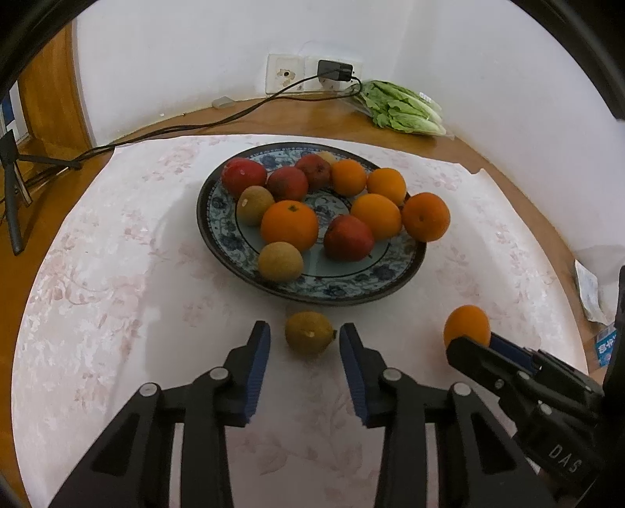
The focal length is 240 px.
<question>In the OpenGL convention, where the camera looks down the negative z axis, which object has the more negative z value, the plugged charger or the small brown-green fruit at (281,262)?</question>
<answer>the plugged charger</answer>
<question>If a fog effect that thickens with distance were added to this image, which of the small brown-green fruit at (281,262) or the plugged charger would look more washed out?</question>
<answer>the plugged charger</answer>
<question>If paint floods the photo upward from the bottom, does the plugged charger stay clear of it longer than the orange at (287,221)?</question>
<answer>yes</answer>
